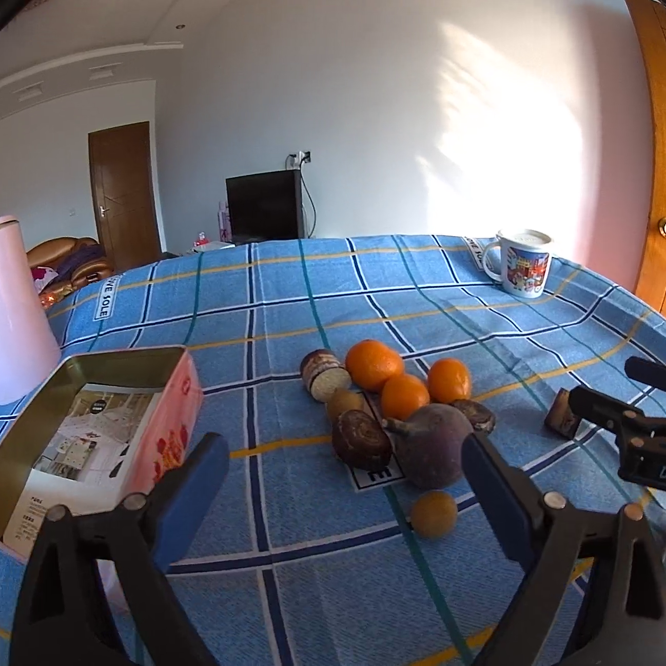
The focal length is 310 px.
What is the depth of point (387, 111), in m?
1.102
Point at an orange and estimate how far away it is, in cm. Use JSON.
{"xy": [374, 364], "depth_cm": 23.5}
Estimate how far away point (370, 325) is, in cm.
35.1
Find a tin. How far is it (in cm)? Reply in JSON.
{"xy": [81, 425], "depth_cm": 20.2}
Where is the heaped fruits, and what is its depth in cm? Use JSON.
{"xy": [393, 404], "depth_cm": 20.9}
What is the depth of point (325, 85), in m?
1.221
